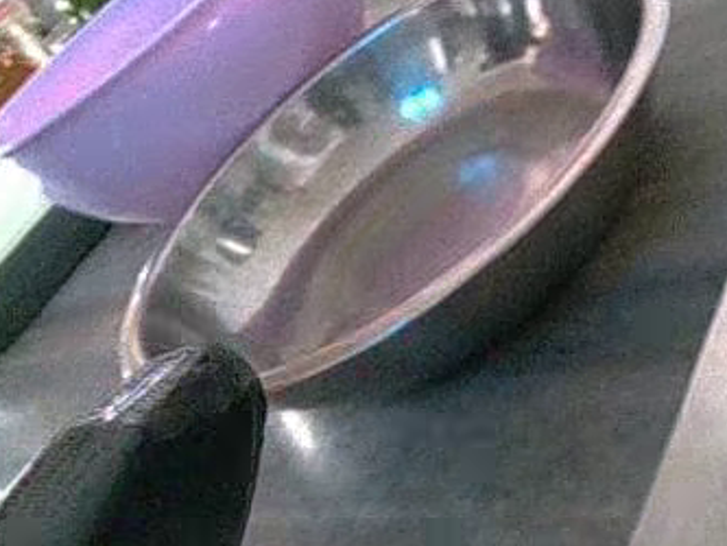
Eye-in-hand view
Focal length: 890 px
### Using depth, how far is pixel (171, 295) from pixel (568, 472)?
Approx. 124 millimetres.

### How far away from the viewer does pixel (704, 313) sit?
Approx. 132 millimetres.

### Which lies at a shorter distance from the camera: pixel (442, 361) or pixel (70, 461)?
Pixel (70, 461).

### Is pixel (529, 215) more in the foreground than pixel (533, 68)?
Yes.

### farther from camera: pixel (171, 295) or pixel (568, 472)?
Pixel (171, 295).

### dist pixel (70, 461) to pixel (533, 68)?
Approx. 171 millimetres.

